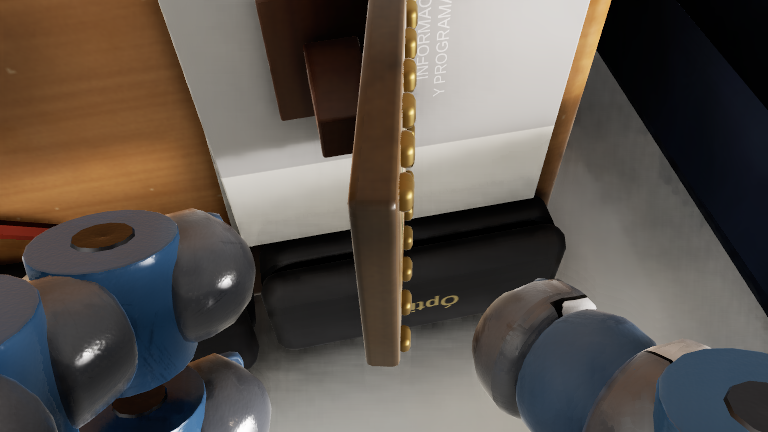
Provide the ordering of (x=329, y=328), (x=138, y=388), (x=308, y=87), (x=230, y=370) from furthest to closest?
(x=329, y=328), (x=308, y=87), (x=230, y=370), (x=138, y=388)

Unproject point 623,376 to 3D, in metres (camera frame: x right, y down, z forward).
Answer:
(0.033, 0.022, 0.083)

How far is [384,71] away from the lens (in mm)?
140

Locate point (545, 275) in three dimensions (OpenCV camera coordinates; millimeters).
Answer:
(81, 30, 307)

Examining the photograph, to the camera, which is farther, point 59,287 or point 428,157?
point 428,157

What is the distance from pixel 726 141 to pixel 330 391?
0.226m

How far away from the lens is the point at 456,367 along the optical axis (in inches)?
13.17

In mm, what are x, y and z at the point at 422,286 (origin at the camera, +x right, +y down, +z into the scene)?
(18, 34, 291)

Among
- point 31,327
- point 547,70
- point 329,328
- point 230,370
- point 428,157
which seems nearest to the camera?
point 31,327

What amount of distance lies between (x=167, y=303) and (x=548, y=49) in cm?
17.9

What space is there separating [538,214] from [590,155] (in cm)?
14.7

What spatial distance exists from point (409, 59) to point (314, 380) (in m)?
0.230

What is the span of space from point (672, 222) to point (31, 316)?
0.390m

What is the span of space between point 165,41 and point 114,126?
44 mm

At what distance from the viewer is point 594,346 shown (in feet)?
0.294

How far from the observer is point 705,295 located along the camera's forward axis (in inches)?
14.07

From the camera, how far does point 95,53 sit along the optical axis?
204 millimetres

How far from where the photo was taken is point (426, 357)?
1.110 feet

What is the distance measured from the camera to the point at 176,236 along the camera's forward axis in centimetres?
9.1

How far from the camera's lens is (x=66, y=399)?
76 mm

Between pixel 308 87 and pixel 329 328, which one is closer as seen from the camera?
pixel 308 87

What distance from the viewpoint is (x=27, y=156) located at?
23.3cm
